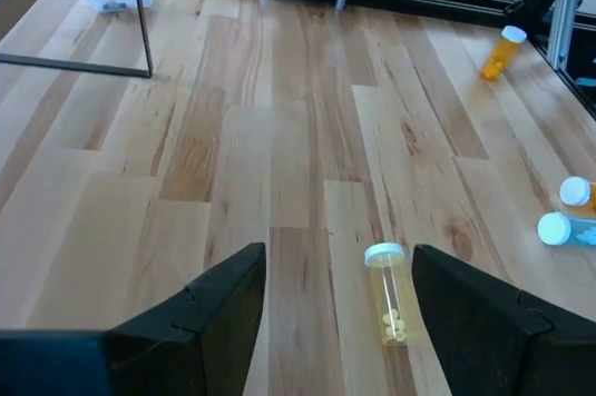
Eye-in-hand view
**If the gripper slid straight sideways into the white cap at pixel [574, 194], which side of the white cap at pixel [574, 194], as the camera sees it, would not take the hit, right or left? Format: JSON**
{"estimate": "right"}

**A bar sliding in from the left side of the image would reach which one last, the white cap at pixel [574, 194] or the pale yellow bottle at pixel [398, 318]? Format: JSON**
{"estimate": "the white cap"}

**A puck slides from the pale yellow bottle at pixel [398, 318] horizontally toward the left border of the image. Will it go over the image's central vertical line? Format: JSON**
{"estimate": "yes"}

